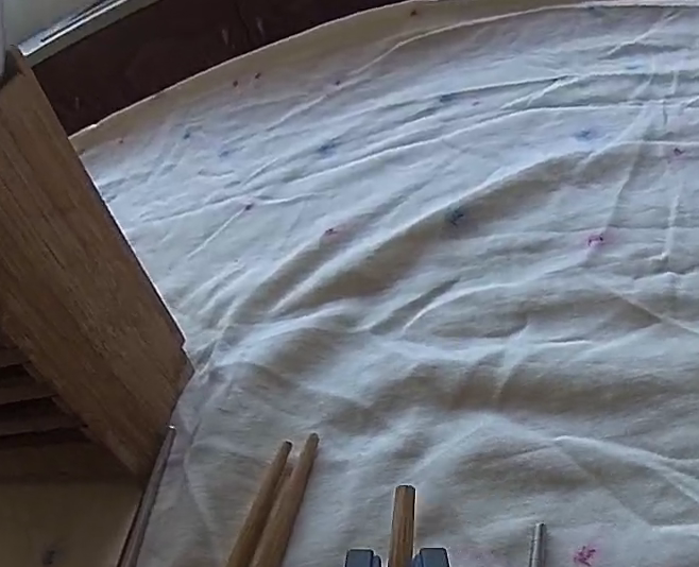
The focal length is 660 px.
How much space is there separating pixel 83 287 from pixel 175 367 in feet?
0.188

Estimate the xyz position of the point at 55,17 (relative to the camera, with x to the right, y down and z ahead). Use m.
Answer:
(-0.836, -0.794, 1.640)

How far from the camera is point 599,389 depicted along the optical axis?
17.7 cm

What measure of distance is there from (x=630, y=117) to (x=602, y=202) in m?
0.071

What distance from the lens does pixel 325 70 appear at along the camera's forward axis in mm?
430

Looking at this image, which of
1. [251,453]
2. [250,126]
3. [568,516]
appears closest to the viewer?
[568,516]

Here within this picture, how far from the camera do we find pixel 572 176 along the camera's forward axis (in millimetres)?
260

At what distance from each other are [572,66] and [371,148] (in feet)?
0.404

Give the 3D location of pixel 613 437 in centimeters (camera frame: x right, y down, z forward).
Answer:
(7.1, 4.0, 16.3)

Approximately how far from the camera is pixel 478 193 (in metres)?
0.267

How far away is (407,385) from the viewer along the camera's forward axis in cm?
20.4

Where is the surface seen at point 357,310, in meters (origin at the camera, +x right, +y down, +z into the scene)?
(0.003, 0.010, 0.242)

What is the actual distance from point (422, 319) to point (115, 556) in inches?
5.21

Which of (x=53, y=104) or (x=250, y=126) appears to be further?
(x=53, y=104)

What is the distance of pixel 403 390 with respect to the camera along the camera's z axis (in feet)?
0.669

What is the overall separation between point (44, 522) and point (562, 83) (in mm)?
322

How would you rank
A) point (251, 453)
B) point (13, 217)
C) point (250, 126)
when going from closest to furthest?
1. point (13, 217)
2. point (251, 453)
3. point (250, 126)

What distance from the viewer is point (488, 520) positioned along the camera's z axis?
15.9 cm

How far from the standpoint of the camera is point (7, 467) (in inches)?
8.93

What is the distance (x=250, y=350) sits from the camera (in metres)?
0.239

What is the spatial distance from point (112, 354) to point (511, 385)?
130 millimetres

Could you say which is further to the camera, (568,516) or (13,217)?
(13,217)

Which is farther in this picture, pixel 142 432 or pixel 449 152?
pixel 449 152
